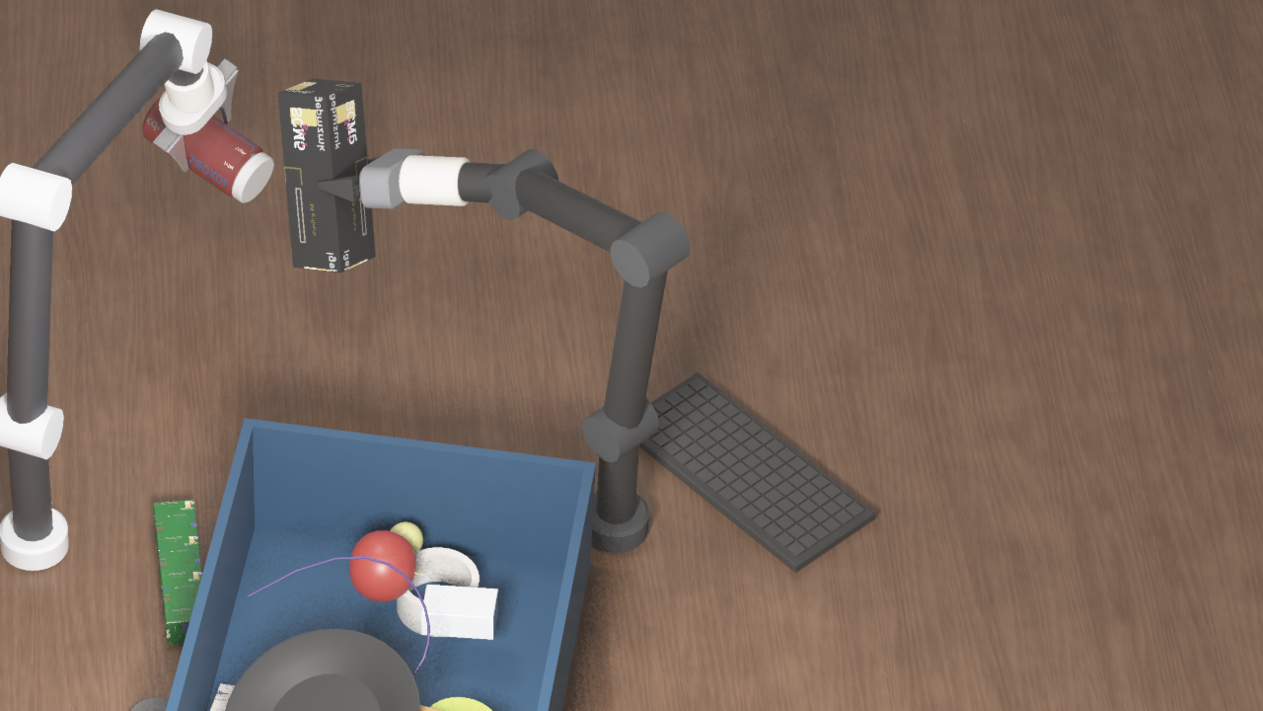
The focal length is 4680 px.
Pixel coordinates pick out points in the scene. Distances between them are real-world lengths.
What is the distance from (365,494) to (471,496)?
0.12 metres

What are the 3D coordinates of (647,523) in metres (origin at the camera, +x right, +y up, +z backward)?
(0.019, -0.194, -5.383)

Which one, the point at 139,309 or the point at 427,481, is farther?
the point at 139,309

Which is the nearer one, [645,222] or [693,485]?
[645,222]

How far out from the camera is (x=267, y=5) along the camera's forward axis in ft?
19.77

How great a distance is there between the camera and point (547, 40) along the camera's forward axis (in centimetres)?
600.1

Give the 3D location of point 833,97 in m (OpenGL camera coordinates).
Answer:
(0.257, 0.328, -5.949)

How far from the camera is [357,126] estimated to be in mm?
5441

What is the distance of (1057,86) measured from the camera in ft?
19.62

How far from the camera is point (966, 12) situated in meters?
6.08

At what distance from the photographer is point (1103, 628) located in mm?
5331

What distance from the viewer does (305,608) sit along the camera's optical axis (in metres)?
5.30

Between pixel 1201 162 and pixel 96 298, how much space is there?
1.40m

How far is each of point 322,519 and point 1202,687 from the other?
3.341ft

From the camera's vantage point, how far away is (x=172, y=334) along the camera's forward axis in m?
5.60

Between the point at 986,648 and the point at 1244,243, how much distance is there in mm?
767

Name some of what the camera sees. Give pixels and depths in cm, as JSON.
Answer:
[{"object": "block", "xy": [460, 611], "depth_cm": 518.6}, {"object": "box", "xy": [178, 564], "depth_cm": 528.8}]

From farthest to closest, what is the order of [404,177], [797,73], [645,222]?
1. [797,73]
2. [404,177]
3. [645,222]
